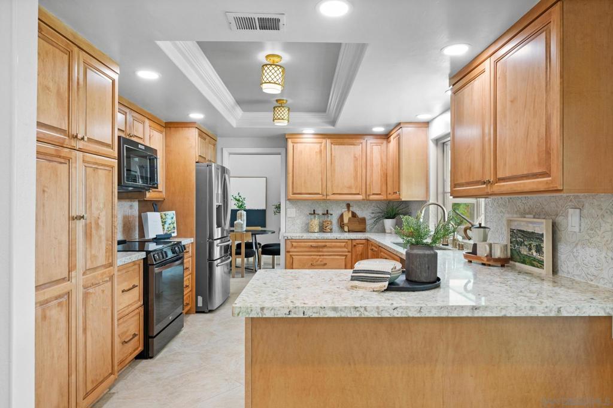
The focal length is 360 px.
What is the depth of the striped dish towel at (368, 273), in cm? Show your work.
Edge pixels: (350, 275), (390, 275)
Actual size ≈ 20.1 cm
Size in the image = 390 − 350 = 40 px
Distance = focal length × actual size ÷ size in the image = 360 × 20.1 ÷ 40 = 180.9 cm
